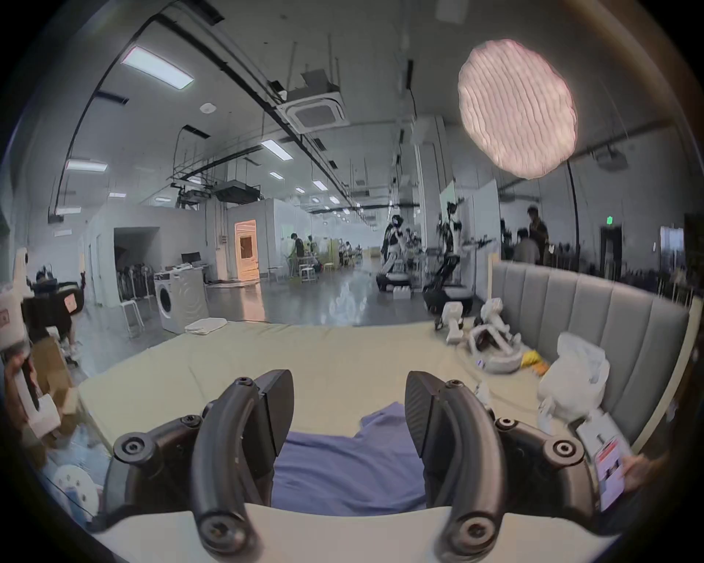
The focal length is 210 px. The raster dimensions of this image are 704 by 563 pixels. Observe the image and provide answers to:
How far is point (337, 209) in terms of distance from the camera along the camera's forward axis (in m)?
7.372

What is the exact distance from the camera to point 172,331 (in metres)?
2.115

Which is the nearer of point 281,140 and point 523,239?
point 523,239

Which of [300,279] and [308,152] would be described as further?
[300,279]

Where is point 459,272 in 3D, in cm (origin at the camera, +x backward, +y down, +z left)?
(-413.5, -19.4, -231.9)

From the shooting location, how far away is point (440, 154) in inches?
207.76

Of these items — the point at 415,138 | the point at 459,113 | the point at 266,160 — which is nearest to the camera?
the point at 415,138

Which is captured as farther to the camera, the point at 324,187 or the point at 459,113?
the point at 324,187

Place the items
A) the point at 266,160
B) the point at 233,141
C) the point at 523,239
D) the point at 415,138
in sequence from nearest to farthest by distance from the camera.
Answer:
the point at 523,239 < the point at 415,138 < the point at 233,141 < the point at 266,160

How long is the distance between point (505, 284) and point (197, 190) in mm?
8466

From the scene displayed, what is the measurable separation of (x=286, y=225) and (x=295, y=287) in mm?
3022

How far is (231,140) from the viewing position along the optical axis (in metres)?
5.125

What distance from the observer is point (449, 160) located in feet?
17.358

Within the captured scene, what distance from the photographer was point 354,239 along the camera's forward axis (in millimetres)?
7516

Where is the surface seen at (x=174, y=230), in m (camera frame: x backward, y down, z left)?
(-5.323, -1.788, 6.121)

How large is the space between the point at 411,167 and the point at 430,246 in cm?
312.2

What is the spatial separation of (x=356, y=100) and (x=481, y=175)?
16.458 ft

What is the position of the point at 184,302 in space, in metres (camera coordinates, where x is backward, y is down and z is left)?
(-2.161, 0.274, 2.203)

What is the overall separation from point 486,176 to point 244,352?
8.606 m

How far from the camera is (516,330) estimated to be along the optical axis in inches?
30.74

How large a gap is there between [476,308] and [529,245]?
1.387 m

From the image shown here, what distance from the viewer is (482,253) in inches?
114.19

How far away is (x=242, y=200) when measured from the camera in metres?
6.585
